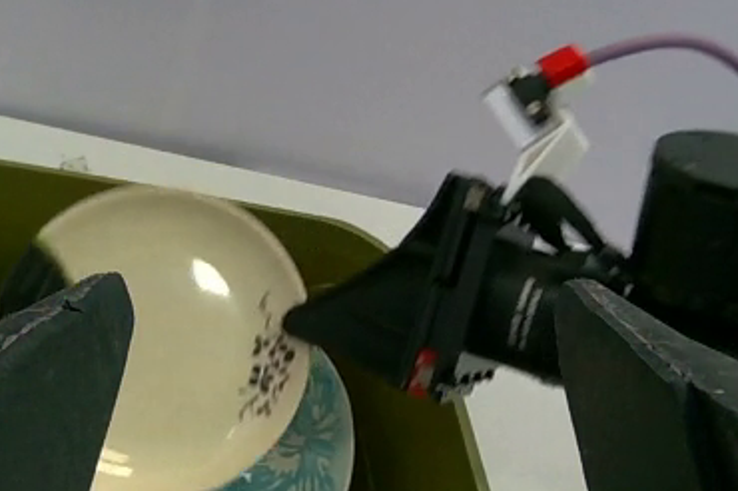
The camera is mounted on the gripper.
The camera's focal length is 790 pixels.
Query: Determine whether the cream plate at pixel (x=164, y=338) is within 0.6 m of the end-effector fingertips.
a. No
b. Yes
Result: b.
